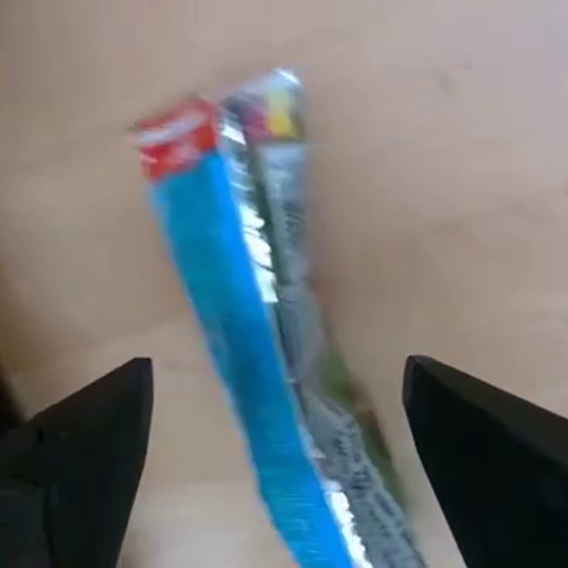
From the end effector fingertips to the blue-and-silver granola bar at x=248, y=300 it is 2 centimeters.
